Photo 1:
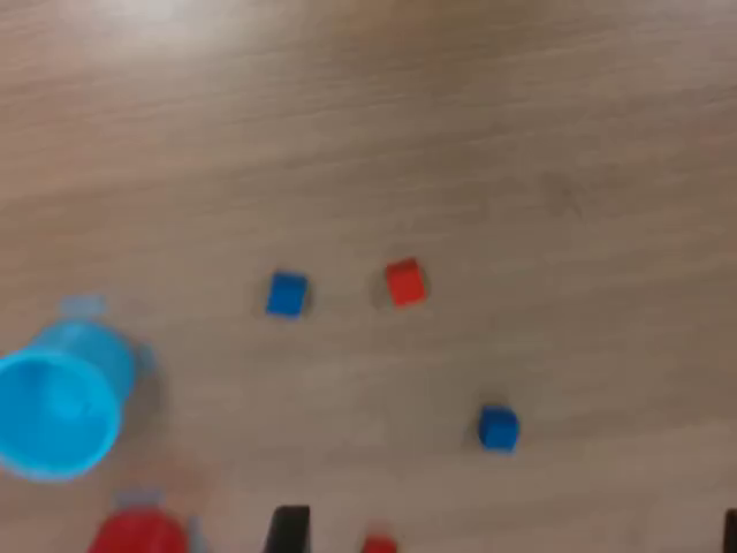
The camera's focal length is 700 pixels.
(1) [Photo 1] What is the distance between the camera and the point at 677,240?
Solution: Around 0.552 metres.
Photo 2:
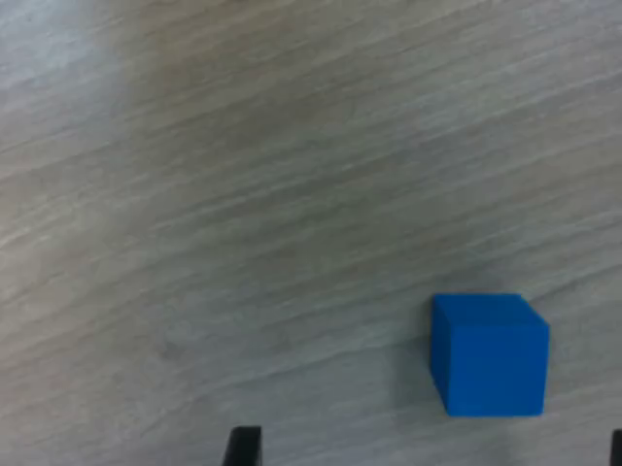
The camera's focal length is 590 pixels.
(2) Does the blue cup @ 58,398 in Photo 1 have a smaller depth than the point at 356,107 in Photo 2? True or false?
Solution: False.
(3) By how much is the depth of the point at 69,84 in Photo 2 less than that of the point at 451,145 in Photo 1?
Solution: 0.353 metres.
